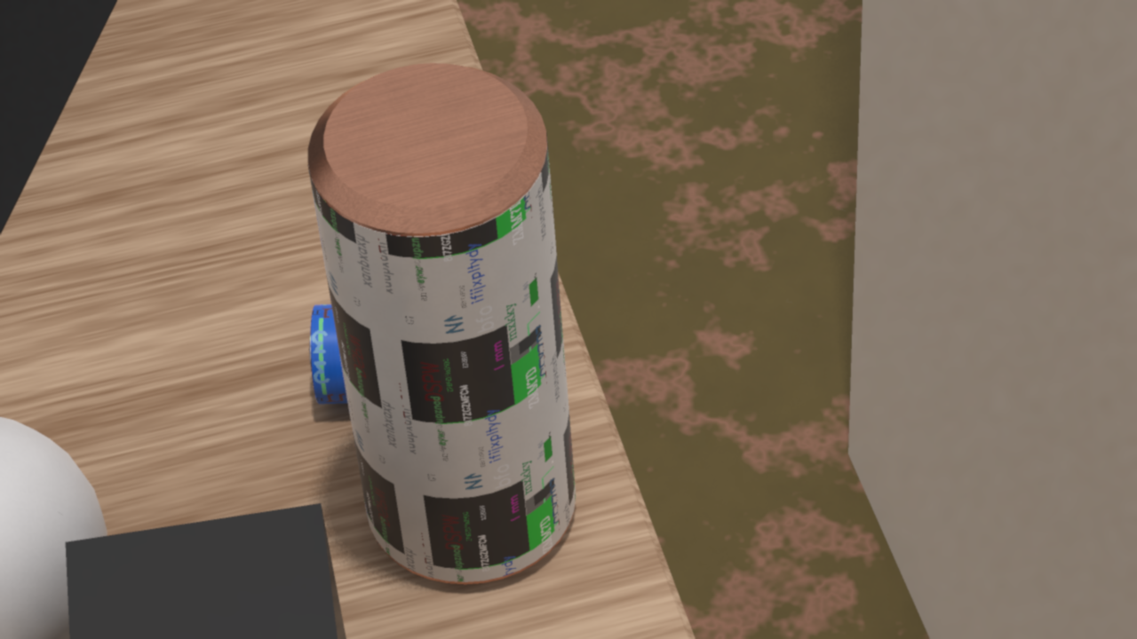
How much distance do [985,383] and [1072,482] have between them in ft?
0.392

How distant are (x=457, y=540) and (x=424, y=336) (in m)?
0.075

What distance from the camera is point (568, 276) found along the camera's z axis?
195.7 cm

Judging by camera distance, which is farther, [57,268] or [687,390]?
[687,390]

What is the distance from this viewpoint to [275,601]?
2.102 feet

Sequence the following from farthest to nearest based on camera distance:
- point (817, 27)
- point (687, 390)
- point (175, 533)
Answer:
1. point (817, 27)
2. point (687, 390)
3. point (175, 533)

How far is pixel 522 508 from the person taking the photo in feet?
2.296

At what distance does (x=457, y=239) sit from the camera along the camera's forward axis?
0.624 metres

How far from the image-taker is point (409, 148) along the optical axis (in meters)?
0.633

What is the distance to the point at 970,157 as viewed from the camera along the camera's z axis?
142.7 centimetres

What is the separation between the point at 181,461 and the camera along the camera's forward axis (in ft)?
2.465

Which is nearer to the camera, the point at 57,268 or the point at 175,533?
the point at 175,533

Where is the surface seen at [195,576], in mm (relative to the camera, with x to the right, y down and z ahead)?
(-83, 57, 646)

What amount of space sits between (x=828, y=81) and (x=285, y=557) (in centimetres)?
146.1

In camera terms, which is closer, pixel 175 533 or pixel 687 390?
pixel 175 533

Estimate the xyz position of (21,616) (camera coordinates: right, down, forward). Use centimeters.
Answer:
(-12.6, 6.8, 66.8)

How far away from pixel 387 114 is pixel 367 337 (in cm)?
5.2

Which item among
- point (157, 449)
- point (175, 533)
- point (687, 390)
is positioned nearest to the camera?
point (175, 533)

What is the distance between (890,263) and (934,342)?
0.230ft

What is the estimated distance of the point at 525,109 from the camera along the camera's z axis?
2.099ft

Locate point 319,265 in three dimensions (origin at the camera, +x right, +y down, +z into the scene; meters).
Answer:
(-0.068, -0.015, 0.795)

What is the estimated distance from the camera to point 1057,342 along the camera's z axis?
1.359m

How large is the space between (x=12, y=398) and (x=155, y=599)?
144mm
